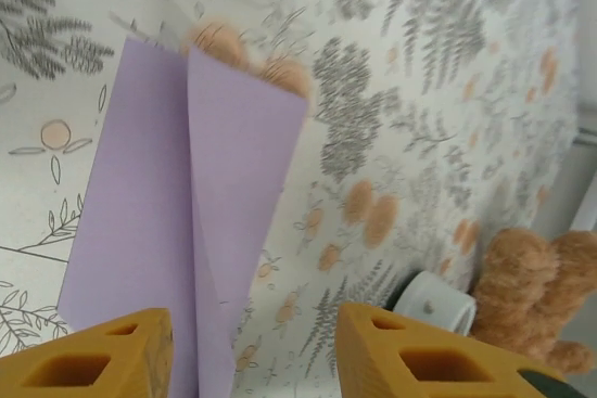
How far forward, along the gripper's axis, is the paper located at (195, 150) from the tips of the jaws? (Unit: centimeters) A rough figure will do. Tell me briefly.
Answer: About 9 centimeters, forward only.
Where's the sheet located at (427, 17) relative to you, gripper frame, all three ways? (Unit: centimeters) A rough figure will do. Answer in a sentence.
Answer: The fingertips need to go 11 centimeters right, 4 centimeters up and 20 centimeters forward.
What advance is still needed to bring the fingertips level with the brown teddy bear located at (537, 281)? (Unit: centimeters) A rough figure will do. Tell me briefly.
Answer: Approximately 27 centimeters.
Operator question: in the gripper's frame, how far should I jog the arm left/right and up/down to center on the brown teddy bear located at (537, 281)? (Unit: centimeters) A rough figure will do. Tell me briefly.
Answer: It's 29 centimeters right and 21 centimeters down.
